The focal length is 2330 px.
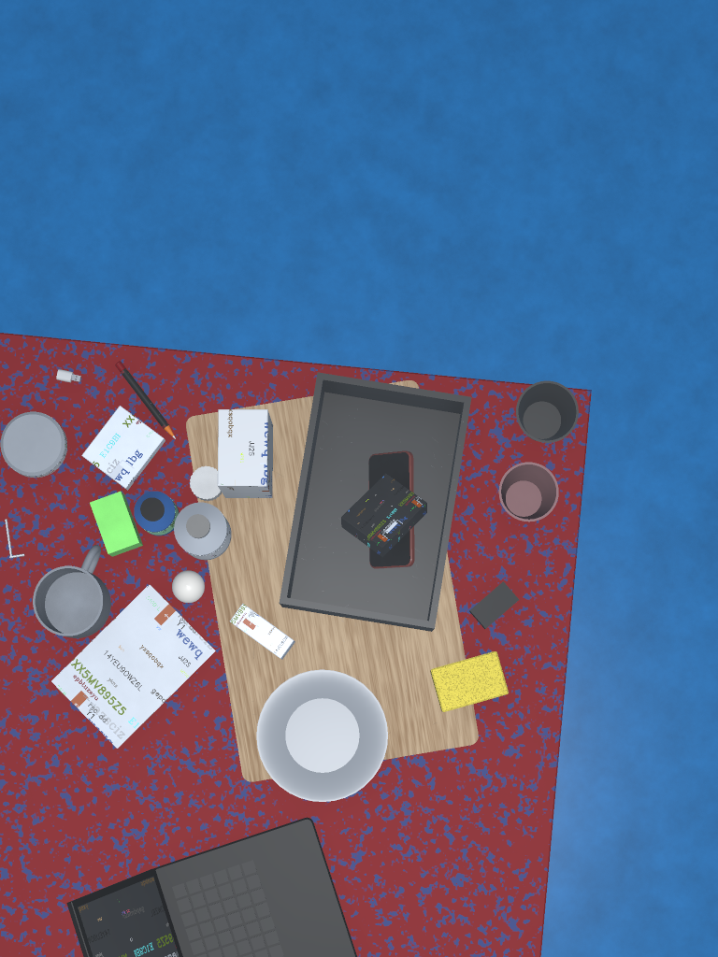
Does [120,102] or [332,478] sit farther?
[120,102]

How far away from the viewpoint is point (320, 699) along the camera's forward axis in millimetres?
3057

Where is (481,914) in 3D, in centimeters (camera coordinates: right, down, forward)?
(16.0, 56.9, 303.4)

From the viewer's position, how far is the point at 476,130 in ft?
13.38

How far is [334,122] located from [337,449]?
1.15 metres

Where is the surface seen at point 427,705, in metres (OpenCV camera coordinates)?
(0.090, 0.298, 3.060)

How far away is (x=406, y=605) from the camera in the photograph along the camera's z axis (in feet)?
10.07

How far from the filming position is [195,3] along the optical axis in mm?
4101

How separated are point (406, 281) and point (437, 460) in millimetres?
1014

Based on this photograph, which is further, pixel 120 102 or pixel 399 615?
pixel 120 102

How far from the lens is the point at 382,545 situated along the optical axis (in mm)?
2937

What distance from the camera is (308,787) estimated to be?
9.968 ft

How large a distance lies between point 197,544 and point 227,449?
0.13 metres

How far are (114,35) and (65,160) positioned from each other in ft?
0.78

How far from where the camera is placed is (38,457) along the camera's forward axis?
3.06 meters

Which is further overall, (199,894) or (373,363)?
(373,363)

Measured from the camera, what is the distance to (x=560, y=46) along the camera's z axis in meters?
4.09
